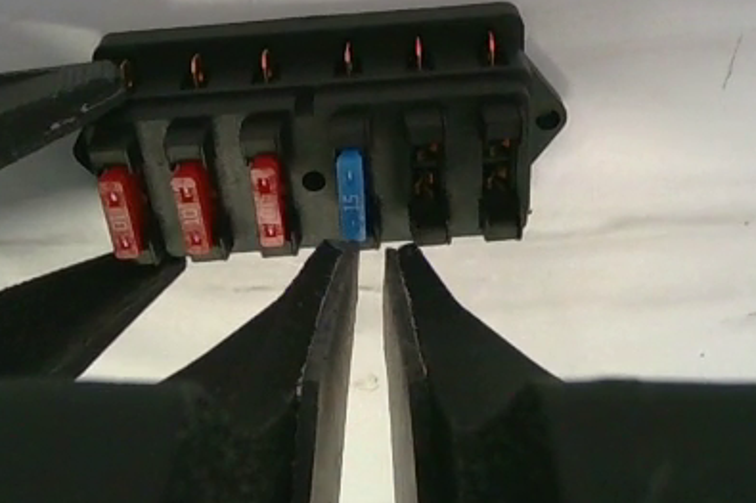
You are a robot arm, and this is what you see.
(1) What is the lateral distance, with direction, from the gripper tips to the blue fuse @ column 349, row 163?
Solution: Left: 0.1 cm.
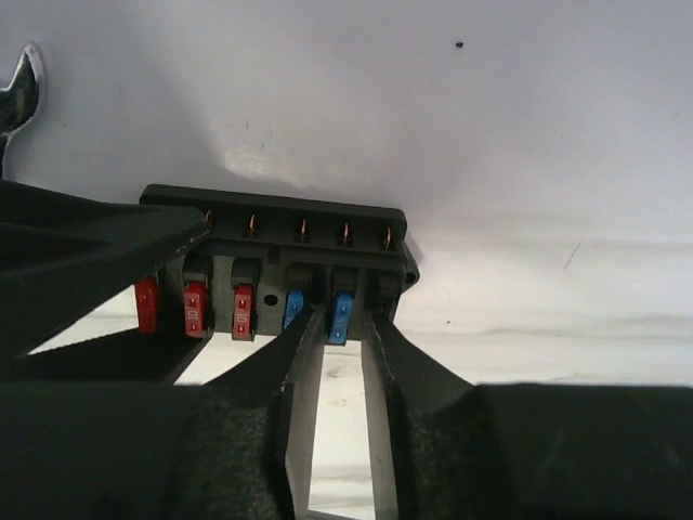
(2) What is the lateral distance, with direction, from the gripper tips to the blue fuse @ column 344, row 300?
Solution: Right: 0.4 cm.
